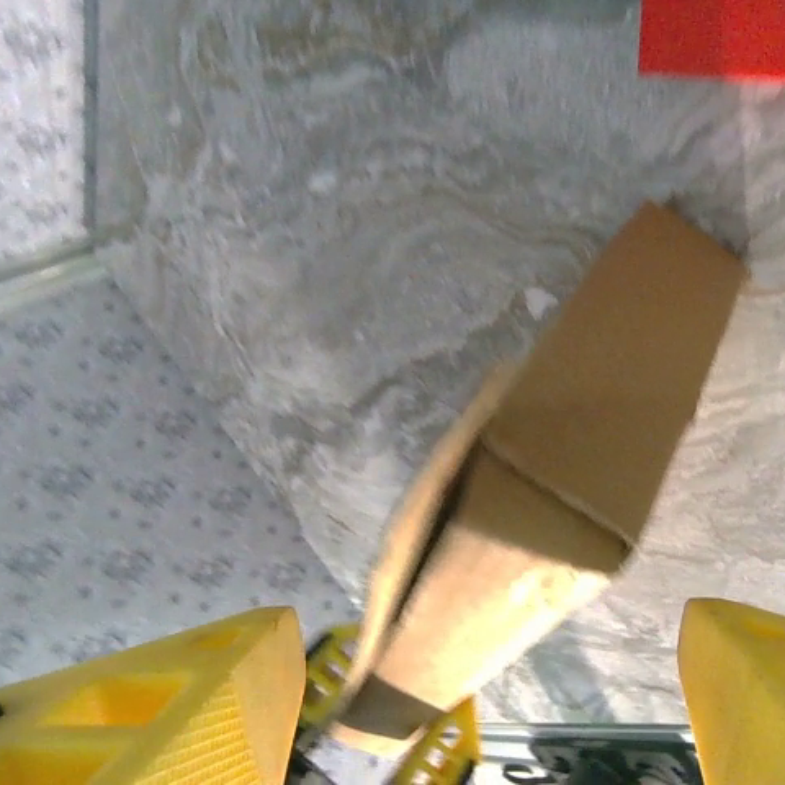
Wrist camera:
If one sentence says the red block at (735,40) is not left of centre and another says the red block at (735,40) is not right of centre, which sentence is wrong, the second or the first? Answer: the second
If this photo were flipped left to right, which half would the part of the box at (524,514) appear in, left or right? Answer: left
